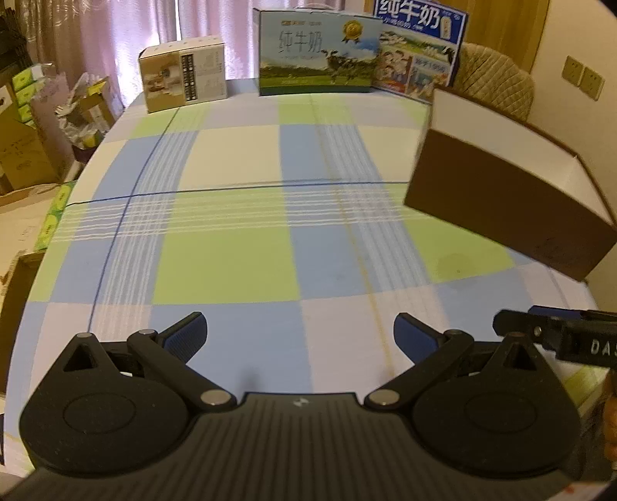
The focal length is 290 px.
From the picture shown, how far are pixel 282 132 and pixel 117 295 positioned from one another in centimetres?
36.8

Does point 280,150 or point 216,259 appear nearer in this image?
point 216,259

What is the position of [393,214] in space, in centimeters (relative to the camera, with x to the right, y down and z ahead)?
(11.9, -4.1, 36.1)

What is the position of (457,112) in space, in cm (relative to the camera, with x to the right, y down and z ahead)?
(29.3, -25.0, 44.3)

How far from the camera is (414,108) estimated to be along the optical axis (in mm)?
604

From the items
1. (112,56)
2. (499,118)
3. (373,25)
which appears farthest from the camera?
(112,56)

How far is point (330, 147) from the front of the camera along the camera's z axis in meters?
0.452

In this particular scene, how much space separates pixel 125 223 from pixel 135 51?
56.11 inches

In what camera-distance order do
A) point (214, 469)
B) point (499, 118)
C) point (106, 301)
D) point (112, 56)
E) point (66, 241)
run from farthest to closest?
point (112, 56) > point (499, 118) > point (66, 241) > point (106, 301) > point (214, 469)

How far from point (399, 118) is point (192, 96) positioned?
0.449 m

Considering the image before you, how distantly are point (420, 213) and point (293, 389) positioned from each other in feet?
0.906

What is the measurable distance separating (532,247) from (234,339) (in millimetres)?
398

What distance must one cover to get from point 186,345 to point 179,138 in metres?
0.444

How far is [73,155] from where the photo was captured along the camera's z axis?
86.9 cm

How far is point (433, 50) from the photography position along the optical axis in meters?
0.521

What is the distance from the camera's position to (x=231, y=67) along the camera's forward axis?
4.324 ft

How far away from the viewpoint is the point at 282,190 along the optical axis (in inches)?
14.82

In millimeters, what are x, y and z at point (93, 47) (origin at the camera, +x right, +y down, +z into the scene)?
(-1135, -1081, 965)

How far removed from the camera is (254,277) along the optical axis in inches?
11.30

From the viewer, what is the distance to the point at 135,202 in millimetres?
348

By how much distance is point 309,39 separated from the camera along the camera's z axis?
1.620 ft

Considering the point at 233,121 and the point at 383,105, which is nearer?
the point at 233,121

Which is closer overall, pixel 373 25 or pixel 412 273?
pixel 412 273
